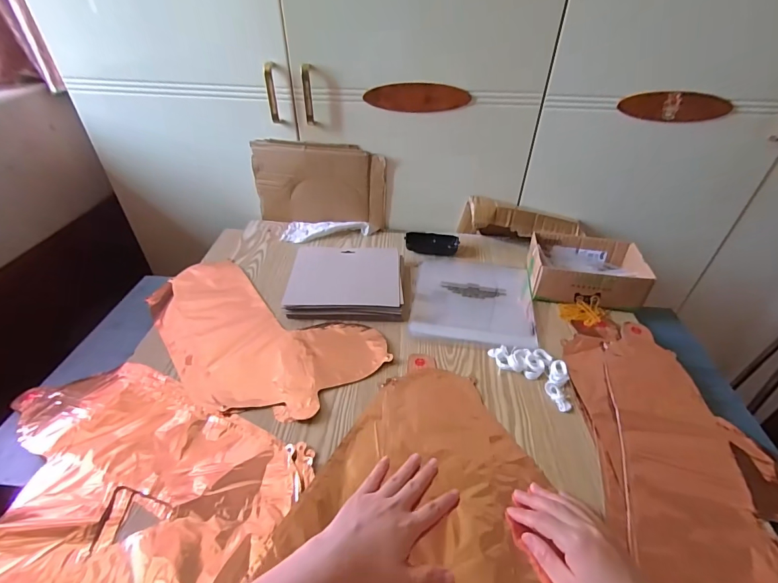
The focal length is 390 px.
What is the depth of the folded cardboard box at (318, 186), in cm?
81.2
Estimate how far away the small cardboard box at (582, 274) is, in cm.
69.9
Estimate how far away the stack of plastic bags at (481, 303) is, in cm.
69.5
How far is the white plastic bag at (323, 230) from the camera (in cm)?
83.3
